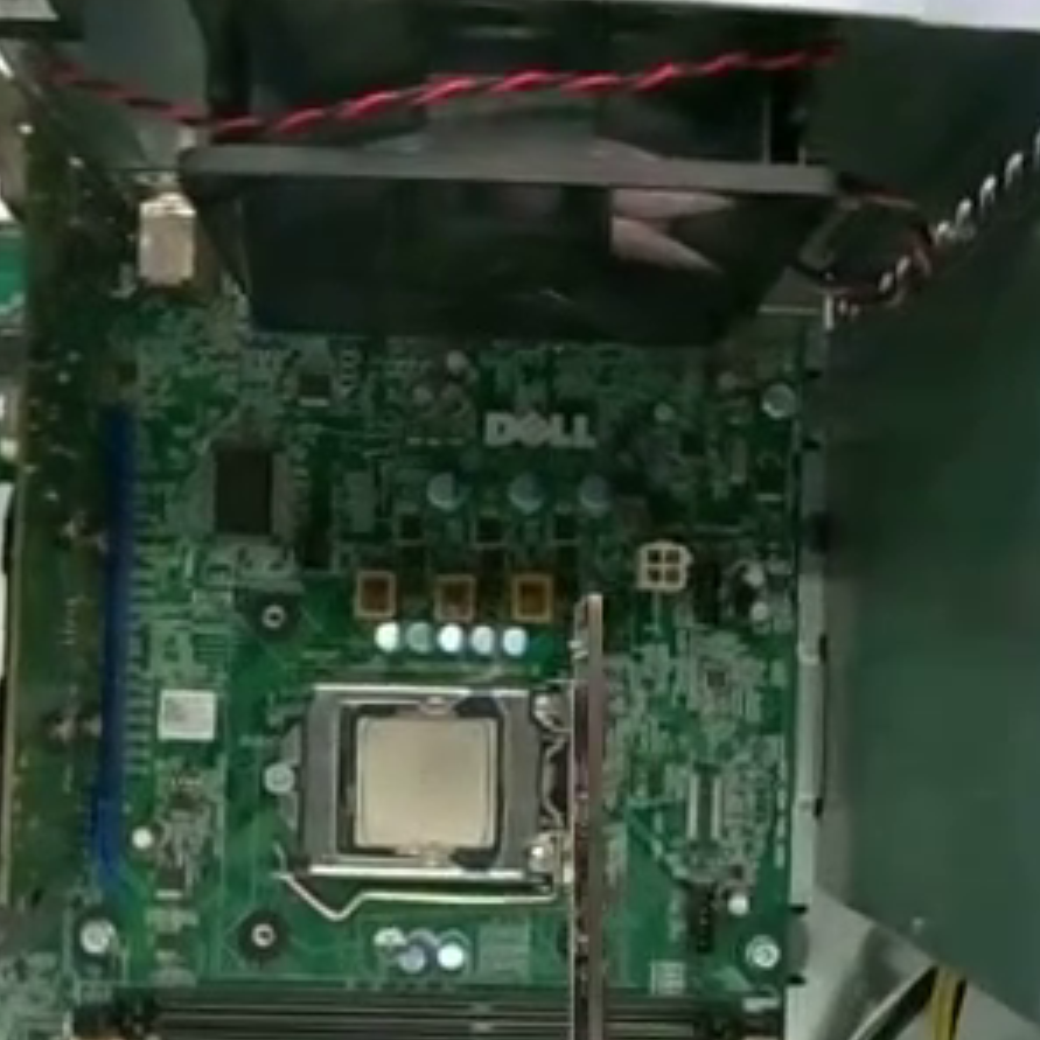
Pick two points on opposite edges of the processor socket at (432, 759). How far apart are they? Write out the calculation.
True span ≈ 4.5 cm
Edge pixels: (432, 688), (432, 880)
Apparent span = 880 - 688 = 192 px
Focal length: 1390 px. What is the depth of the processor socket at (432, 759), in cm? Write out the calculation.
Depth = focal length * true span / apparent span = 1390 * 4.5 / 192 = 32.6 cm
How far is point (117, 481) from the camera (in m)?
0.319
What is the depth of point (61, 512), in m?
0.278
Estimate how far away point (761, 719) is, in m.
0.334
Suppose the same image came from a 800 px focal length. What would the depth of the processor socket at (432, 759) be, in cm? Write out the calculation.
Depth = focal length * true span / apparent span = 800 * 4.5 / 192 = 18.8 cm
